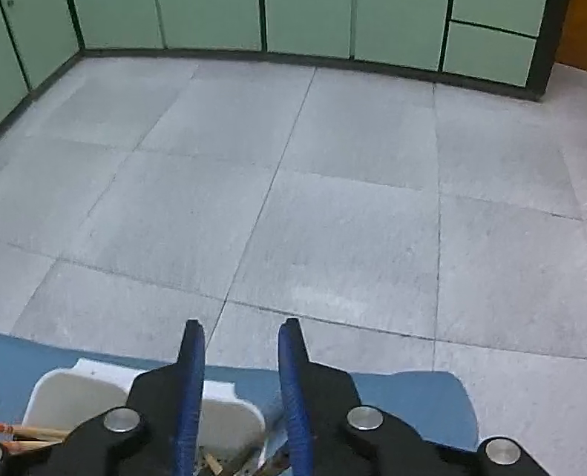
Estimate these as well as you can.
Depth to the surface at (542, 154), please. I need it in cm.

145.8 centimetres

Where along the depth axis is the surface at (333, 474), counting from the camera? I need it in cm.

7.2 centimetres

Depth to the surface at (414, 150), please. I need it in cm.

145.2 centimetres

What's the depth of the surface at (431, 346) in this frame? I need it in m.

0.985 metres

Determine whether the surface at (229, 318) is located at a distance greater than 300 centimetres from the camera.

No

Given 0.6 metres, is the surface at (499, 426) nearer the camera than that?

No

